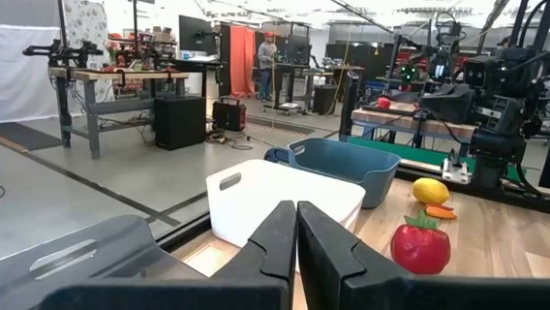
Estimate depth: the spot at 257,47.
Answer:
Its depth is about 560.0 cm.
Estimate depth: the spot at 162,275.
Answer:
Its depth is about 29.8 cm.
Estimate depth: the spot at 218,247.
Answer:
Its depth is about 41.5 cm.
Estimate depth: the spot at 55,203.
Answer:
Its depth is about 223.6 cm.
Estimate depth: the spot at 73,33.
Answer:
Its depth is about 427.1 cm.
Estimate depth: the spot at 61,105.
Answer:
Its depth is about 343.6 cm.
